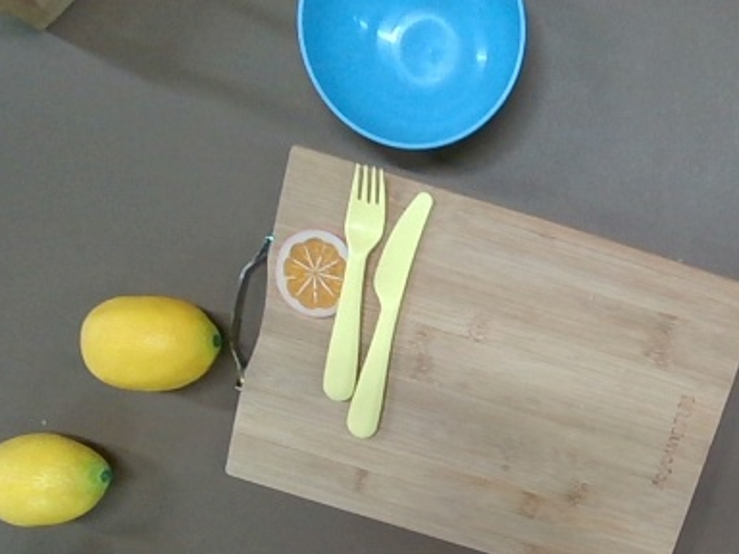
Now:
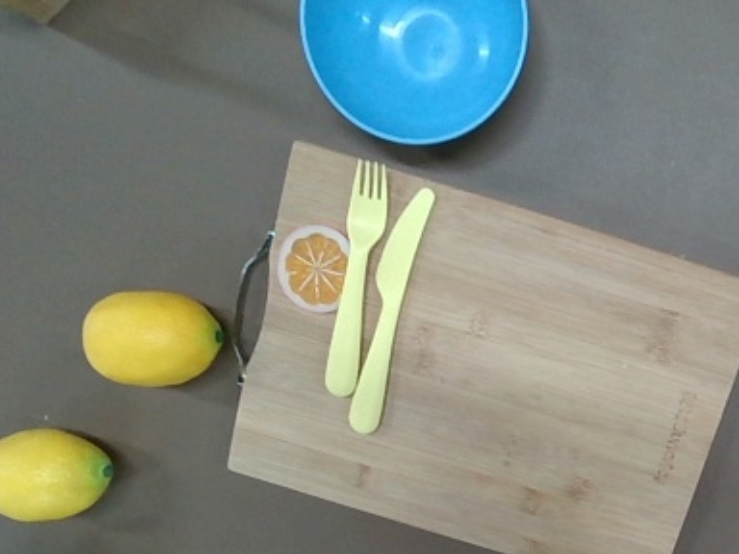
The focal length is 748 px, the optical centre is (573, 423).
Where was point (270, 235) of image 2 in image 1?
[268, 240]
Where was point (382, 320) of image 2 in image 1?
[380, 324]
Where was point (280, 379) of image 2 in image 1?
[278, 384]
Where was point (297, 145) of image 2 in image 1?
[295, 149]
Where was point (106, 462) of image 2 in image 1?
[104, 467]
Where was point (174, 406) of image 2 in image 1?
[172, 411]
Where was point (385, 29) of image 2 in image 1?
[383, 34]
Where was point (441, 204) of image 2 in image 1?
[439, 209]
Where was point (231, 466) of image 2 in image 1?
[229, 470]
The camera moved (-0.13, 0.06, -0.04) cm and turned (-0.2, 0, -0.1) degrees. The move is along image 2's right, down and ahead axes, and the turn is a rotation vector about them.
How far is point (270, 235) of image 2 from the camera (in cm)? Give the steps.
Same point in image 1: (268, 240)
Lens distortion: small
Corrected for the turn = (268, 240) rotated by (0.2, 0, 0.1) degrees = (268, 237)
Disparity in x = 268 - 270 = -2 px, too small to triangulate
Depth by eye ≈ 51.4 cm
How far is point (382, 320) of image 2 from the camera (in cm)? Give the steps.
Same point in image 1: (380, 324)
Lens distortion: small
Corrected for the turn = (380, 324) rotated by (0.2, 0, 0.1) degrees = (380, 321)
Disparity in x = 380 - 382 = -2 px, too small to triangulate
Depth by eye ≈ 51.0 cm
